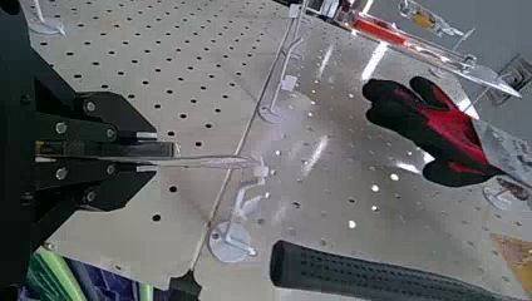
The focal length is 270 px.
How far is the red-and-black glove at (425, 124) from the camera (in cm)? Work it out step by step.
True size ≈ 14.8 cm
Opposite edges: (382, 80), (481, 181)
Apparent size = √((481 − 382)² + (181 − 80)²) = 141 px
Depth = focal length × true size ÷ apparent size = 270 × 14.8 ÷ 141 = 28.3 cm
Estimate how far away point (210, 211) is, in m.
0.228
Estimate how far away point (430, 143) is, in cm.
26.9
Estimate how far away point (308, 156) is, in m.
0.305
